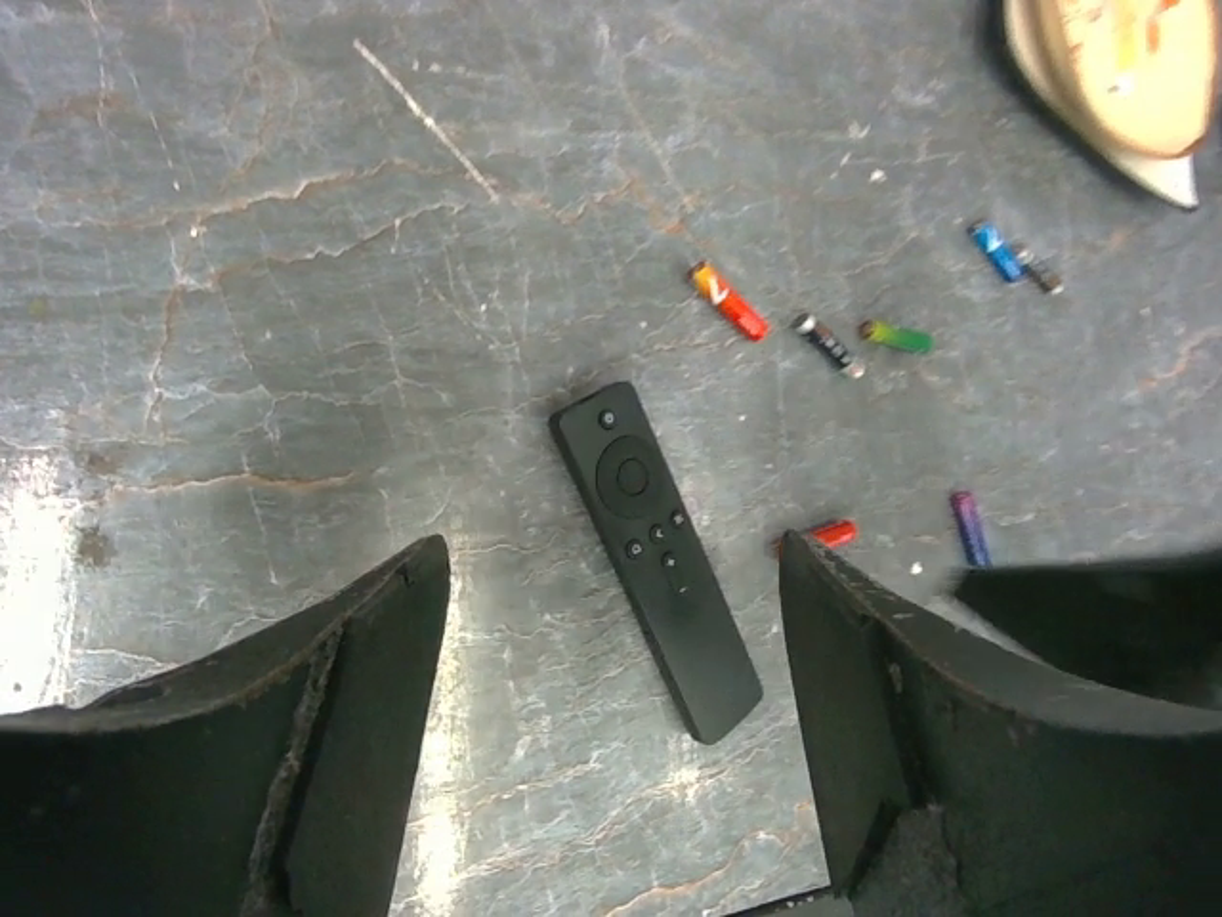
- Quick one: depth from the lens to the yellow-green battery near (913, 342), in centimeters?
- 37.8 centimeters.
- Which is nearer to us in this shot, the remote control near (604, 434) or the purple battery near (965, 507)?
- The remote control.
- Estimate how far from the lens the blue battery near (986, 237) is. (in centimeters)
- 41.2 centimeters.
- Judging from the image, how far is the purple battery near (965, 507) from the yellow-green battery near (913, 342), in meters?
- 0.094 meters.
